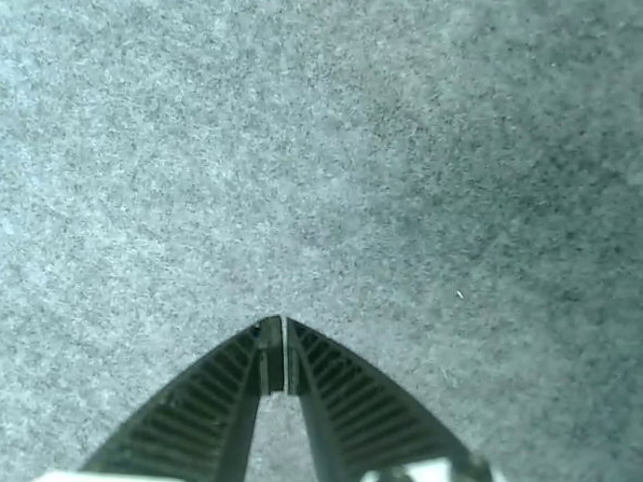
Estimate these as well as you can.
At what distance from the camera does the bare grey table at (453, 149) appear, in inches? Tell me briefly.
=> Approximately 7.8 inches.
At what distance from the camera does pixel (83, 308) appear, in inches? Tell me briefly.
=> Approximately 8.5 inches.
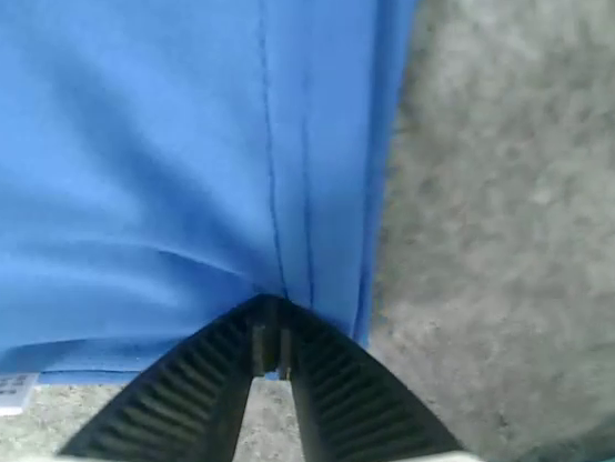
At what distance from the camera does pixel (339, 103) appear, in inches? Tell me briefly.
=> Approximately 3.7 inches.
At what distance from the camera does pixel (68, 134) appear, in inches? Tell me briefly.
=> Approximately 4.1 inches.
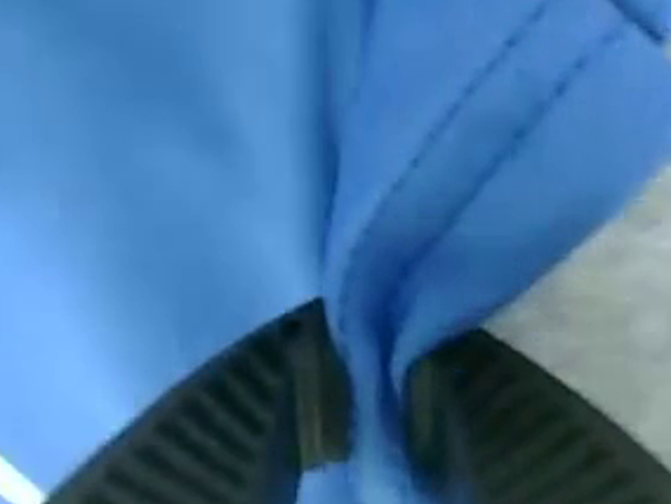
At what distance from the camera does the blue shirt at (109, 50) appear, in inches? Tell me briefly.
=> Approximately 5.7 inches.
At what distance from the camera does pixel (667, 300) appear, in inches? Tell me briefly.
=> Approximately 6.4 inches.
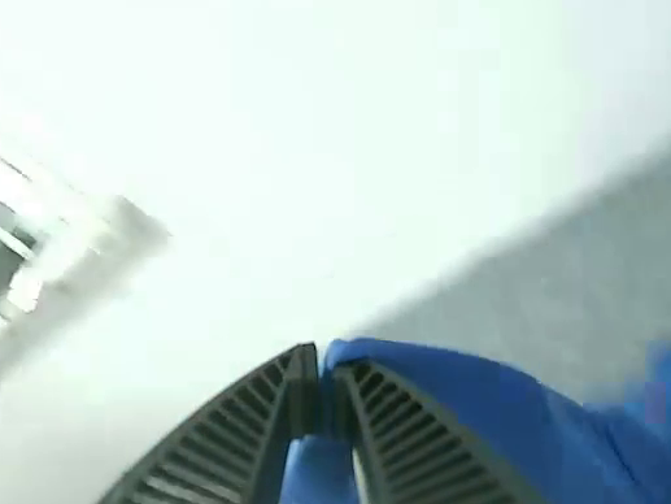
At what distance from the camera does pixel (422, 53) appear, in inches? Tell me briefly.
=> Approximately 18.5 inches.
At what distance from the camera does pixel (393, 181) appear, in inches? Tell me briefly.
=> Approximately 21.1 inches.
